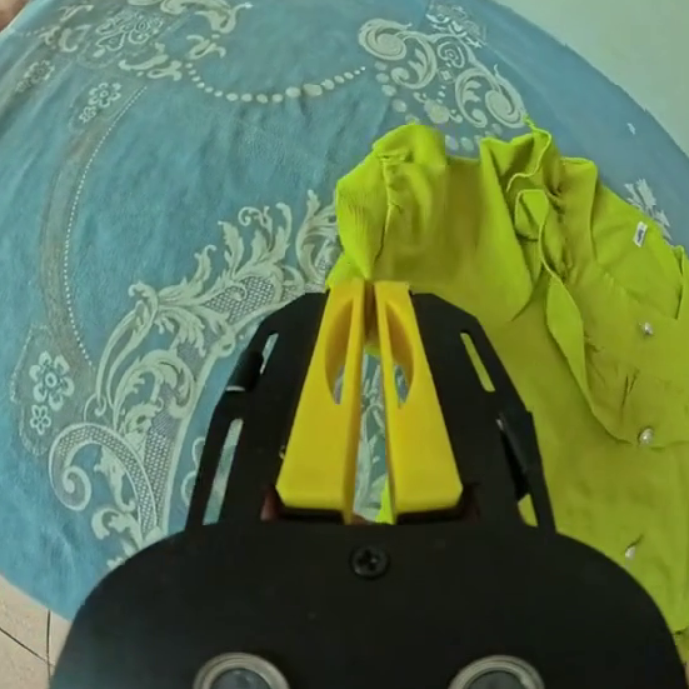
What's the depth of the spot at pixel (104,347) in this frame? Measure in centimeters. 24.8
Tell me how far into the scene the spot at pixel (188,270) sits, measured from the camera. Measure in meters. 0.274
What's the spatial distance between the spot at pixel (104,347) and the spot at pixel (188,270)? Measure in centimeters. 9.5
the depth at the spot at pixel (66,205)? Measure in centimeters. 25.3
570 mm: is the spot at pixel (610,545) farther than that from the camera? Nope.
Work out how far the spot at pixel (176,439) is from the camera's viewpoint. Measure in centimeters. 25.1
